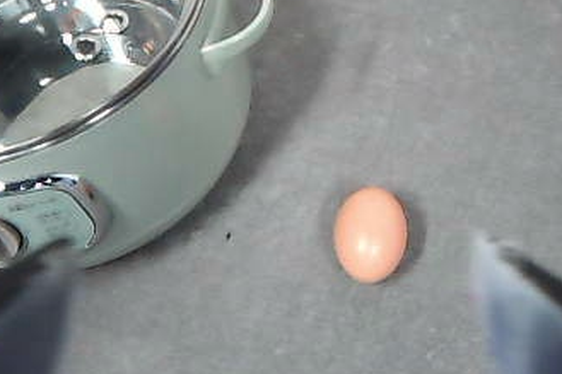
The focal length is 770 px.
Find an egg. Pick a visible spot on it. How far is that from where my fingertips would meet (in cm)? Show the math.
Where the fingertips would meet: at (289, 255), depth ≈ 13.4 cm
Egg: at (373, 233), depth ≈ 43.8 cm
Ahead = object depth − fingertip depth = 43.8 − 13.4 = 30.4 cm
Right of the fingertips ≈ 4.7 cm
Down from the fingertips ≈ 4.6 cm
Distance = √(ahead² + right² + down²) = √(30.4² + 4.7² + 4.6²) = 31.1 cm
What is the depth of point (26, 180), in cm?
39.6
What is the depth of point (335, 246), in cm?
47.5
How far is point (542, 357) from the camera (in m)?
0.11
